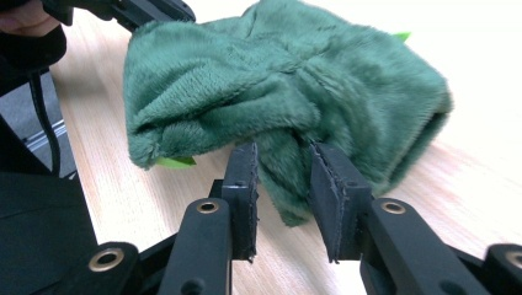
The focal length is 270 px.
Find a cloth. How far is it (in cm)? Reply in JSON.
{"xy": [281, 76], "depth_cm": 12.4}
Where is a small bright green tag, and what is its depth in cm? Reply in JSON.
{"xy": [180, 162], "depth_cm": 13.9}
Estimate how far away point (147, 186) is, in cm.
18.1
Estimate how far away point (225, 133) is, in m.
0.11
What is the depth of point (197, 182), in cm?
17.5
